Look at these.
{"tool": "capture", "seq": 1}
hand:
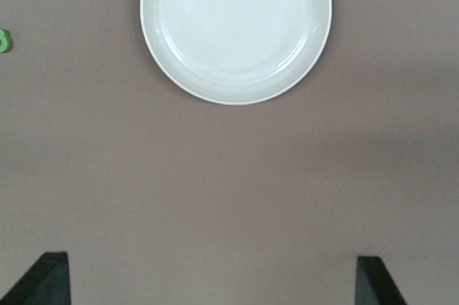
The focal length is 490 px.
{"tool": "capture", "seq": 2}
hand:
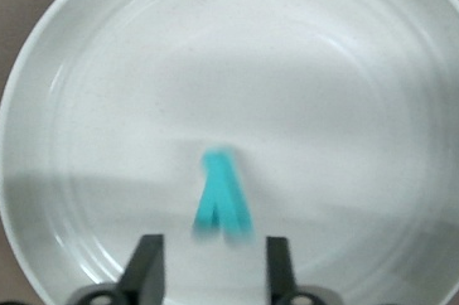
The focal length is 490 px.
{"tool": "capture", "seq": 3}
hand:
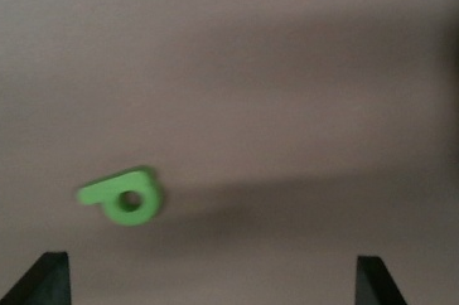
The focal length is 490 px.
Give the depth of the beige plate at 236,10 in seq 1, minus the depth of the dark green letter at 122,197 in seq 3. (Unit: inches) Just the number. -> 12.1
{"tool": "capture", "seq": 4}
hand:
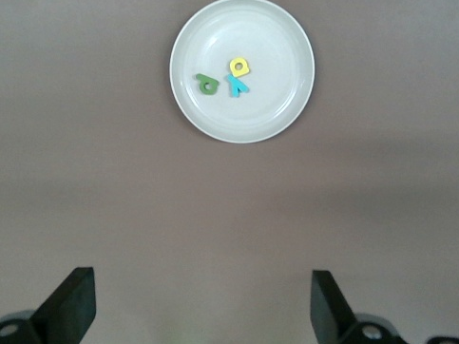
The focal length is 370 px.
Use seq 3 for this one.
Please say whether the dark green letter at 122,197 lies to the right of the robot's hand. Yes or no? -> No.
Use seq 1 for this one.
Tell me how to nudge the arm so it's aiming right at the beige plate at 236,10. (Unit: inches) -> right by 0.0, up by 4.0
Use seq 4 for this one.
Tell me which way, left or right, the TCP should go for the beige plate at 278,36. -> right
